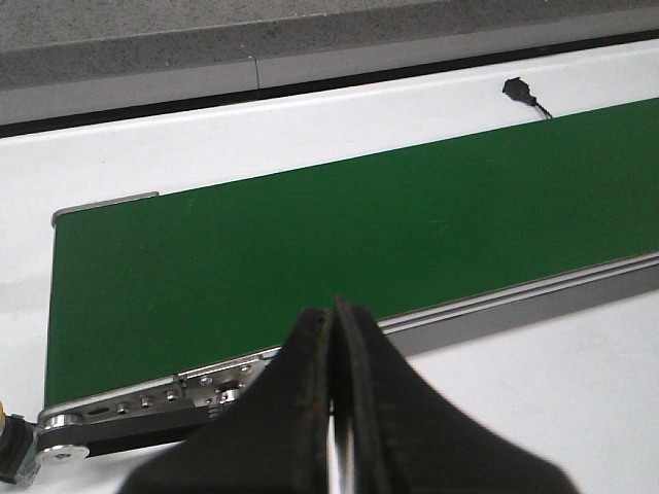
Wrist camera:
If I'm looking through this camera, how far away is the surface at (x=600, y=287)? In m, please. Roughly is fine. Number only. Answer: 0.39
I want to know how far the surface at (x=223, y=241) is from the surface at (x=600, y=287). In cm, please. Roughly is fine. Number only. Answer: 29
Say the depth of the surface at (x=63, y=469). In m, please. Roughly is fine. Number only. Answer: 0.34
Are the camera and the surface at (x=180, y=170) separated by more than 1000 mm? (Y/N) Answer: N
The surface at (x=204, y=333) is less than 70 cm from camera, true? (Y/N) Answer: Y
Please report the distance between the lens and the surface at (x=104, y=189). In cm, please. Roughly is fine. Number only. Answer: 48
